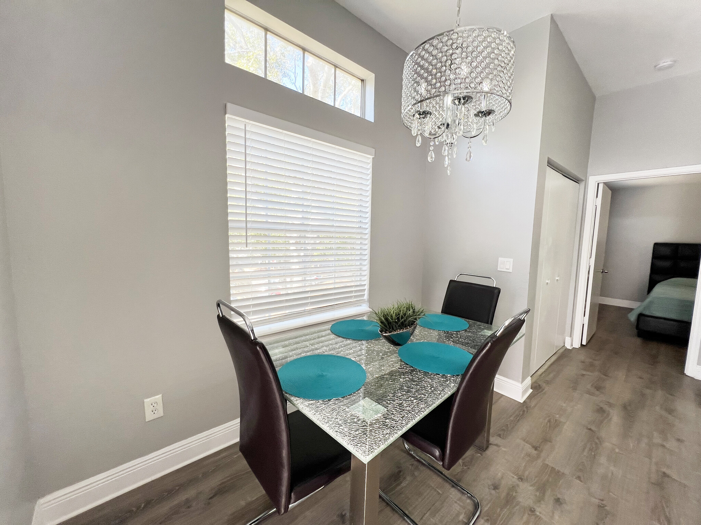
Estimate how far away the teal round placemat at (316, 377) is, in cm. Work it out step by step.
Endpoints: (278, 377), (366, 377)
Real size ≈ 35.4 cm
Apparent size = 366 - 278 = 88 px
Focal length ≈ 280 px
Depth = focal length * real size / apparent size = 280 * 35.4 / 88 = 112.6 cm
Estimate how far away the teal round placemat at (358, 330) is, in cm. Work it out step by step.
Endpoints: (330, 327), (378, 331)
Real size ≈ 29.0 cm
Apparent size = sqrt((378 - 330)^2 + (331 - 327)^2) = 48 px
Depth = focal length * real size / apparent size = 280 * 29.0 / 48 = 169.2 cm
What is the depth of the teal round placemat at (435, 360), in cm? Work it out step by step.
Endpoints: (398, 350), (469, 362)
Real size ≈ 33.7 cm
Apparent size = sqrt((469 - 398)^2 + (362 - 350)^2) = 72 px
Depth = focal length * real size / apparent size = 280 * 33.7 / 72 = 131.1 cm
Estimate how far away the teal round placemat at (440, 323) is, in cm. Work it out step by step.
Endpoints: (419, 319), (468, 326)
Real size ≈ 32.3 cm
Apparent size = sqrt((468 - 419)^2 + (326 - 319)^2) = 49 px
Depth = focal length * real size / apparent size = 280 * 32.3 / 49 = 184.6 cm
